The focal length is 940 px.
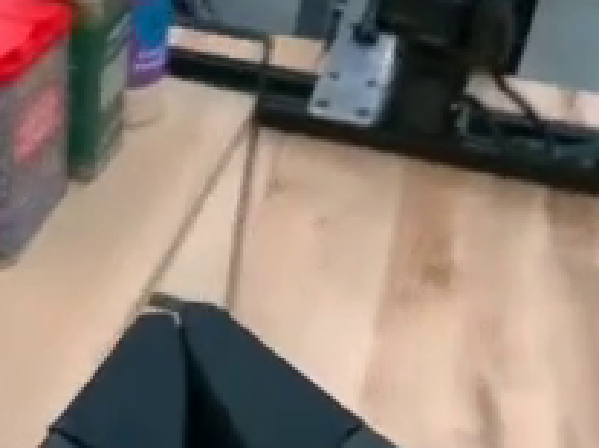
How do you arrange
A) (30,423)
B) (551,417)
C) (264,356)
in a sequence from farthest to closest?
(551,417) > (30,423) > (264,356)

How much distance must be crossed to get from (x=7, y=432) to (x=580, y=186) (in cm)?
55.1

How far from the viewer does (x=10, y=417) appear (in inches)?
10.77

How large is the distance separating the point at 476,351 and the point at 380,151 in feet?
0.727

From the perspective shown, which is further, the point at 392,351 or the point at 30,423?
the point at 392,351

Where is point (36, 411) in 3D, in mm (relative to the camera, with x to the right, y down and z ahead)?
(-80, 58, 278)

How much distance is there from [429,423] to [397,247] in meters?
0.157

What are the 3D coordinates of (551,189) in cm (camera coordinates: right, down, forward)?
(17.8, -2.6, 73.8)

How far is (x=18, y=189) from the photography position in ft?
1.055

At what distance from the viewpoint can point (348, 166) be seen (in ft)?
2.367

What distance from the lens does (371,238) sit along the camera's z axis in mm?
646

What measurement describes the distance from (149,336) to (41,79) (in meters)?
0.243

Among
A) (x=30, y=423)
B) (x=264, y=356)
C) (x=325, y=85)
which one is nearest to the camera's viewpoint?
(x=264, y=356)

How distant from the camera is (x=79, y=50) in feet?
1.149

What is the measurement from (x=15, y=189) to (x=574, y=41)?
239.2cm

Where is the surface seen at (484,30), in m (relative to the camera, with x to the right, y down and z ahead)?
(0.124, -0.135, 0.686)

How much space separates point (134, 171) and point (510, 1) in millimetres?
381

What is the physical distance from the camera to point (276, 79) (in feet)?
2.573

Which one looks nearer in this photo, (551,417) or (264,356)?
(264,356)

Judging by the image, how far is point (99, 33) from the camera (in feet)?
1.150

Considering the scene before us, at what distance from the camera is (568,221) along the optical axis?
703mm

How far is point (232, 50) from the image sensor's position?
0.852m
